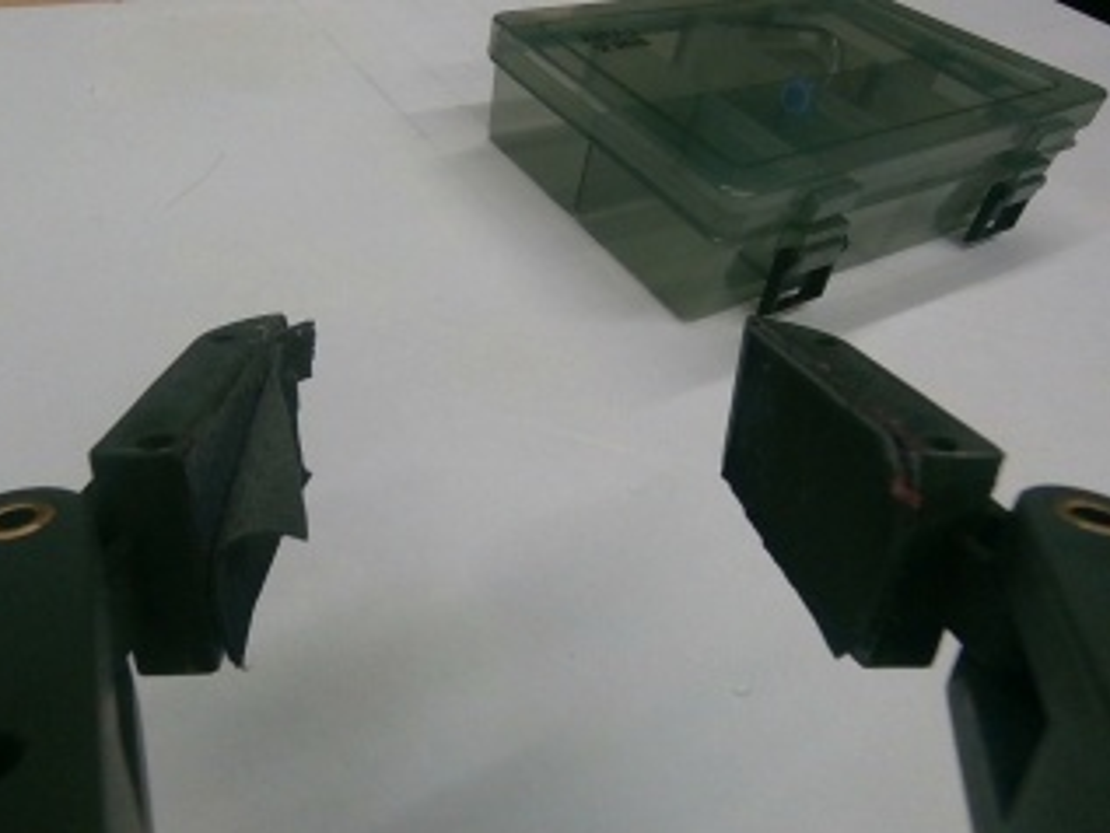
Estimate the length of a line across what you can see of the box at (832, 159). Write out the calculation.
True size ~ 20.2 cm
Edges: (512, 159), (1052, 159)
Size in the image = 1052 - 512 = 540 px
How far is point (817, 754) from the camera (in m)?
0.16
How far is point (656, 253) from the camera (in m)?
0.25
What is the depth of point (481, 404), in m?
0.21
